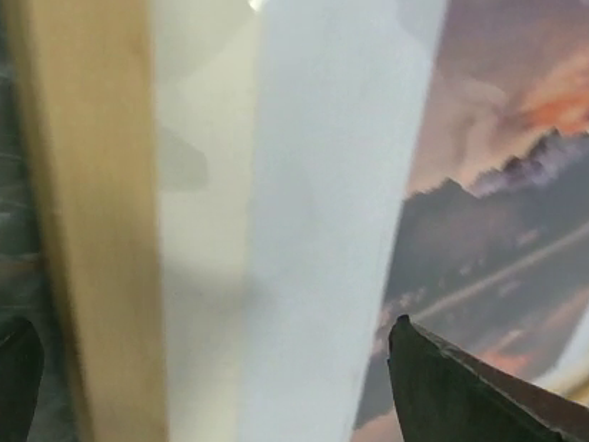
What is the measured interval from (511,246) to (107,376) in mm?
192

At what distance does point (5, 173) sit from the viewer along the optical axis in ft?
0.399

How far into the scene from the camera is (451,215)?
233 mm

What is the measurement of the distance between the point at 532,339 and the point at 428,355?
0.266 metres

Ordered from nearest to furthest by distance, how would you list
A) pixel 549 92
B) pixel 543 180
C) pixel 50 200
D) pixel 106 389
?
1. pixel 50 200
2. pixel 106 389
3. pixel 549 92
4. pixel 543 180

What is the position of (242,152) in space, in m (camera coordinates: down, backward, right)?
(-0.017, -0.156, -0.013)

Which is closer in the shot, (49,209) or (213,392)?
(49,209)

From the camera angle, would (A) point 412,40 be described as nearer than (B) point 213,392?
Yes

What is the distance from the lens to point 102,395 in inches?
6.12

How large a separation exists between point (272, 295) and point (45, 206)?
0.083 meters

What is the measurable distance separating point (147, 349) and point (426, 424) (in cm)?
7.5

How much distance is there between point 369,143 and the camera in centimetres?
18.4

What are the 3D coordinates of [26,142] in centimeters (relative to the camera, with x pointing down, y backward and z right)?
(-1.6, -12.1, -5.4)

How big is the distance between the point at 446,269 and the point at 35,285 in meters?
0.164

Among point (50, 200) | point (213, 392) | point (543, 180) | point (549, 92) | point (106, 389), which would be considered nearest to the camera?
point (50, 200)

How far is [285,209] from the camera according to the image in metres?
0.176

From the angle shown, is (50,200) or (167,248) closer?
(50,200)

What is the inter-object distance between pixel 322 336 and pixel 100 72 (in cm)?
13.4

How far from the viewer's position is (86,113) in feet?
0.384

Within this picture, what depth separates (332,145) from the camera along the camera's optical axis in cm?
17.5

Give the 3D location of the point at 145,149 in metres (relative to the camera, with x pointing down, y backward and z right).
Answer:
(-0.015, -0.131, -0.032)

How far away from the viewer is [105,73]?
0.383ft

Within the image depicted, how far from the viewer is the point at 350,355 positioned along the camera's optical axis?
24.1 cm
